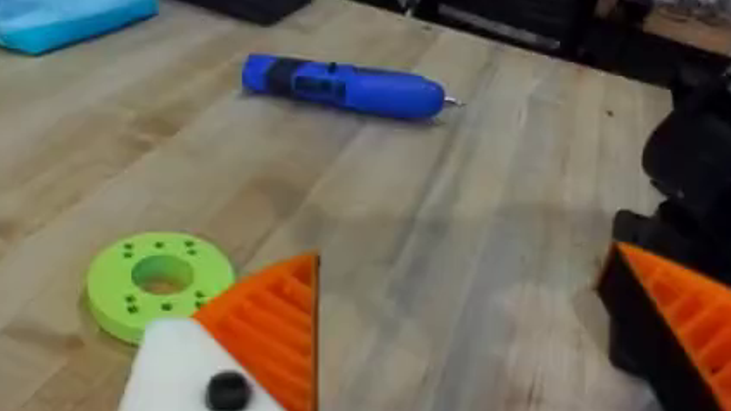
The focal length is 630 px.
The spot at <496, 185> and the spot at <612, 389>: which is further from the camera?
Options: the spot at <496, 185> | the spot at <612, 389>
the spot at <496, 185>
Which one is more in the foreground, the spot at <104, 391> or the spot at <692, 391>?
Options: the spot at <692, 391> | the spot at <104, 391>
the spot at <692, 391>
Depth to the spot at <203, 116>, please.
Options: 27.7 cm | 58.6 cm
58.6 cm
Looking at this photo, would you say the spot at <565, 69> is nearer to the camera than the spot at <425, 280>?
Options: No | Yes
No
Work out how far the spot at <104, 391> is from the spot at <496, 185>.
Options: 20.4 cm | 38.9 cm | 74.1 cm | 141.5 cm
38.9 cm
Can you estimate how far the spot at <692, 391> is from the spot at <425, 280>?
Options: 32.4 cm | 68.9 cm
32.4 cm
